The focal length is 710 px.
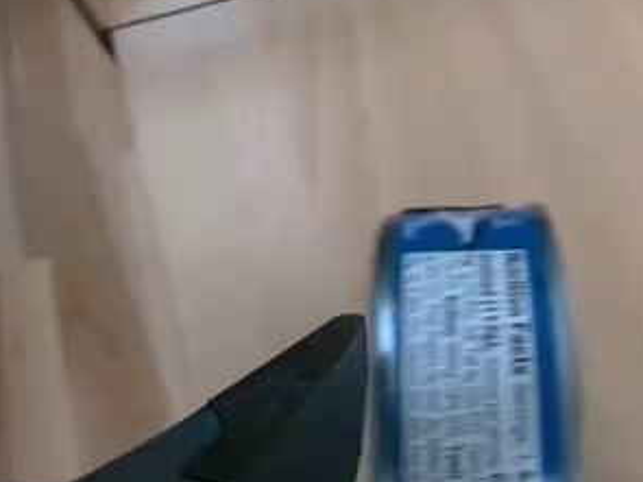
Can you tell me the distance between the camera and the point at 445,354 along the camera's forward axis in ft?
0.38

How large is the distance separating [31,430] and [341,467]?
30.6 centimetres

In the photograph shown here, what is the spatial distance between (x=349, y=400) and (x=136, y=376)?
0.29 m

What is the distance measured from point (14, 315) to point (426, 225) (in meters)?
0.31

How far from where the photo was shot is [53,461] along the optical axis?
0.35 metres

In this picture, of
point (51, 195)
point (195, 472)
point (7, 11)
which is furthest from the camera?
point (7, 11)

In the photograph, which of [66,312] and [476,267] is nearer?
[476,267]

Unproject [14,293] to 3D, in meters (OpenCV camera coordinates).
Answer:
(-0.148, 0.026, 0.386)

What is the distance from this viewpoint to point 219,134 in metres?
0.23

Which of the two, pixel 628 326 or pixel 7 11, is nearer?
pixel 628 326

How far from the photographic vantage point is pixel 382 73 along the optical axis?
0.23 m

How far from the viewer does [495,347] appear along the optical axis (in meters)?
0.12

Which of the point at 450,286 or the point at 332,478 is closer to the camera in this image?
the point at 332,478

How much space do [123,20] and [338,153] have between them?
10.40 inches

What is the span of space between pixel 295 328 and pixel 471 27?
0.12m

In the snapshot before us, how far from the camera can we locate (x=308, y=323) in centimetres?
20.8

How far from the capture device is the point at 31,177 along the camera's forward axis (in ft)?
1.34

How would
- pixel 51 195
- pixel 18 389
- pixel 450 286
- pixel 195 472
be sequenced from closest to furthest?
pixel 195 472, pixel 450 286, pixel 18 389, pixel 51 195

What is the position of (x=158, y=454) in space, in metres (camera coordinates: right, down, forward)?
(-0.014, 0.019, 0.068)

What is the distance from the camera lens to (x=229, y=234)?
0.725ft

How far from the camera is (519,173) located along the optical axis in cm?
21.5

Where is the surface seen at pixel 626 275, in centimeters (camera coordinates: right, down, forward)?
(9.1, 1.1, 19.9)

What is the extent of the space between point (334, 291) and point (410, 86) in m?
0.07
